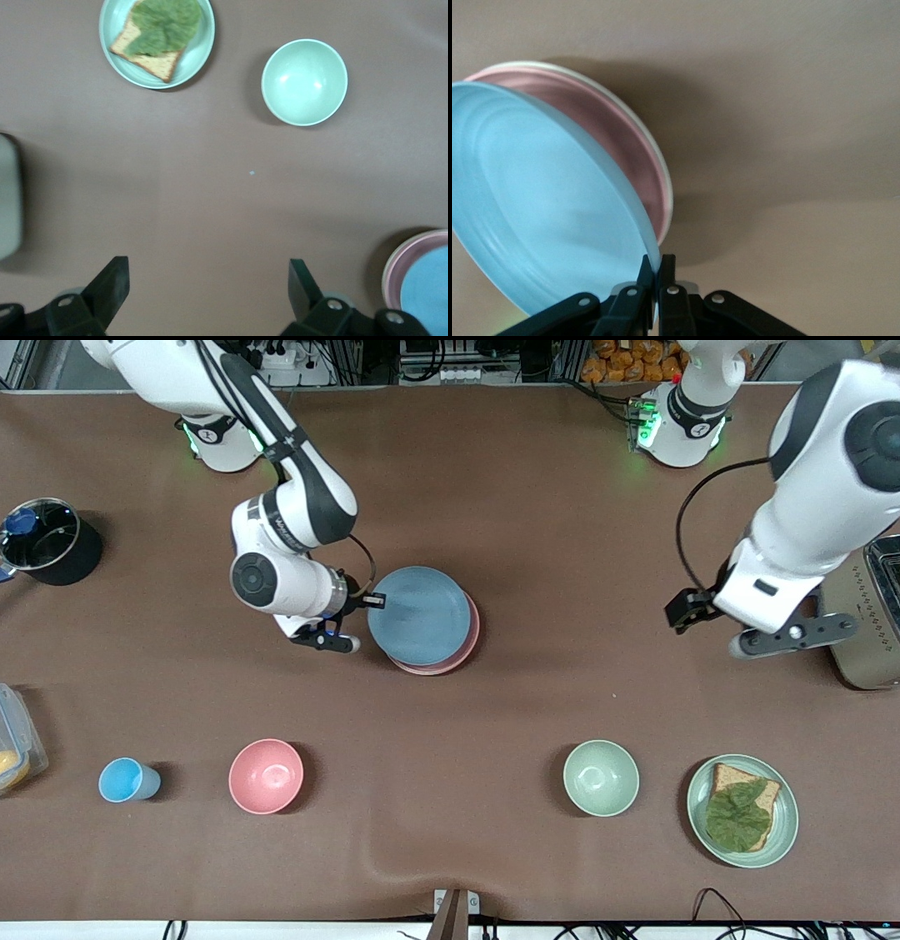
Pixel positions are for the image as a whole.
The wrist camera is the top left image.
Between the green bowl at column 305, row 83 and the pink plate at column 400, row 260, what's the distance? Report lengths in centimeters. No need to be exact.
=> I'd say 36 centimeters.
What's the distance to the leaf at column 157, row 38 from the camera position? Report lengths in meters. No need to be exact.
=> Roughly 0.45 meters.
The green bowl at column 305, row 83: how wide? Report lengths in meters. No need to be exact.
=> Best guess: 0.14 meters.
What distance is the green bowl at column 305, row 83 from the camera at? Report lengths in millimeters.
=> I'd say 474 millimeters.
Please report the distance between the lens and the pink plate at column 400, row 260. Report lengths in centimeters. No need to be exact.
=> The depth is 48 centimeters.
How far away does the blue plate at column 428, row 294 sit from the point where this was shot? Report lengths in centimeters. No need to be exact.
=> About 48 centimeters.
